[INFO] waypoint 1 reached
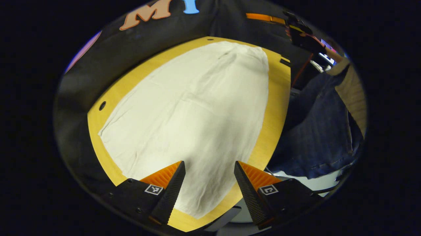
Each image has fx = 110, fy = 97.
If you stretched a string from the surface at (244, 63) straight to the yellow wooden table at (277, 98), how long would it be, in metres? ~0.215 meters
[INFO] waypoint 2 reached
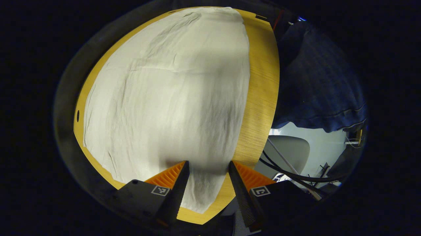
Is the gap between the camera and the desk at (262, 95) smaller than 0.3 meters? yep
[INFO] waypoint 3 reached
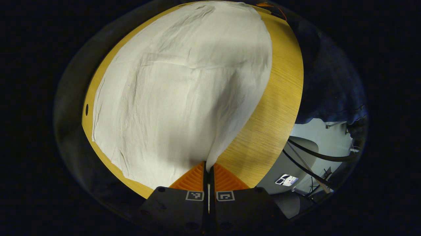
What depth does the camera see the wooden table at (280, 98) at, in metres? The wooden table at (280, 98) sits about 0.113 meters away.
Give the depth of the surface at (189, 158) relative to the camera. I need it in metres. 0.136 meters or so.
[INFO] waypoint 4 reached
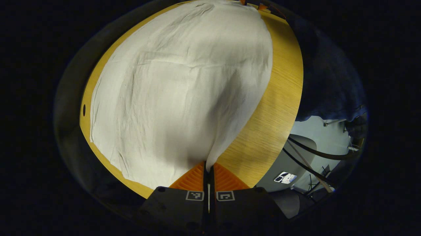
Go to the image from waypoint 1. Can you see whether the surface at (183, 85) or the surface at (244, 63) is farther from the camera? The surface at (244, 63) sits farther back.
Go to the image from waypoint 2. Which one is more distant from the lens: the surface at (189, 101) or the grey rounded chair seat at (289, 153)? It would be the grey rounded chair seat at (289, 153).
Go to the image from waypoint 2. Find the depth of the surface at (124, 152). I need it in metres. It's 0.127 meters away.
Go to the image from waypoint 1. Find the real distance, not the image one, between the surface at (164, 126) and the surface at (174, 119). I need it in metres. My estimate is 0.029 meters.
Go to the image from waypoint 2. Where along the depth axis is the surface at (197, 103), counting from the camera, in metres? Roughly 0.133 meters.
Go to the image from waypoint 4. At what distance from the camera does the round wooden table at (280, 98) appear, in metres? Roughly 0.112 meters.
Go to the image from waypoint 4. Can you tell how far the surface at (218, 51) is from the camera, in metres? Roughly 0.109 meters from the viewpoint.
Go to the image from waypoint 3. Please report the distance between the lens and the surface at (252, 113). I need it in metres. Around 0.120 meters.
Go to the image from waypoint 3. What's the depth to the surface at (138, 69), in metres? 0.130 meters, roughly.
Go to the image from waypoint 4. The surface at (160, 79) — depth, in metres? It's 0.121 meters away.
